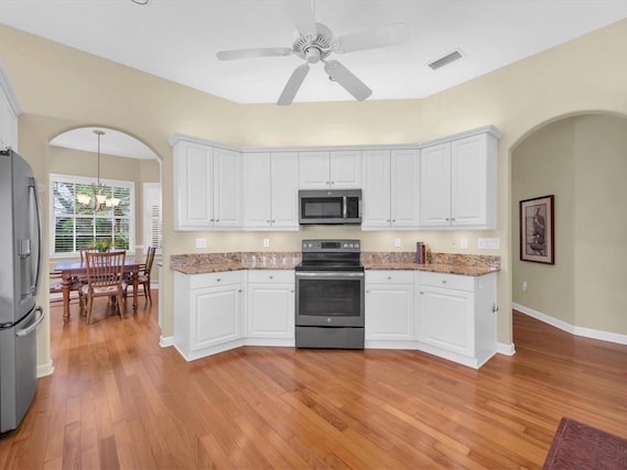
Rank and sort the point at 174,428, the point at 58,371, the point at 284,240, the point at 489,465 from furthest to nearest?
the point at 284,240, the point at 58,371, the point at 174,428, the point at 489,465

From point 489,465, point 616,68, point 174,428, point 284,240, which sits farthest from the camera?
point 284,240

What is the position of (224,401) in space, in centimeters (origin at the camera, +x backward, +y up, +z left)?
(-237, -129, 69)

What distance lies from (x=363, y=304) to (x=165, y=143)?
2900 mm

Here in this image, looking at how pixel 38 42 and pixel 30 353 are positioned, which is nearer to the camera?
pixel 30 353

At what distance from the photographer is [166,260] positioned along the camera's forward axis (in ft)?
11.6

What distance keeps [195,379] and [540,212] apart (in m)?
4.87

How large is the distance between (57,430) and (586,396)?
3843 millimetres

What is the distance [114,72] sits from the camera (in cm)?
321

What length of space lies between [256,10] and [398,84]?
1844 mm

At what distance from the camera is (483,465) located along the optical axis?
1.64 metres

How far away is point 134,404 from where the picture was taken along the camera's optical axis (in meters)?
2.36

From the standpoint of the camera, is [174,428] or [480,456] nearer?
[480,456]

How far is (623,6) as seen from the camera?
230cm

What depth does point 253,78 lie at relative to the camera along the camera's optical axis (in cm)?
349

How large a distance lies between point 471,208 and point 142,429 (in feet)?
11.1

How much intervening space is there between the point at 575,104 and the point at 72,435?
4.81 m

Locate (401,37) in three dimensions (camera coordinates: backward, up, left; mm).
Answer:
(-1897, 1260, -567)

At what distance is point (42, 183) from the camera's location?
2.88 m

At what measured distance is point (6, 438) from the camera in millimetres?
2007

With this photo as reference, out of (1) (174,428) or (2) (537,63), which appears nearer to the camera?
(1) (174,428)

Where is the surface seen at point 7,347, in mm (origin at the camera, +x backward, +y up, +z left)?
(-2037, -727, 1977)

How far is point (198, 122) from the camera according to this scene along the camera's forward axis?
12.4 feet
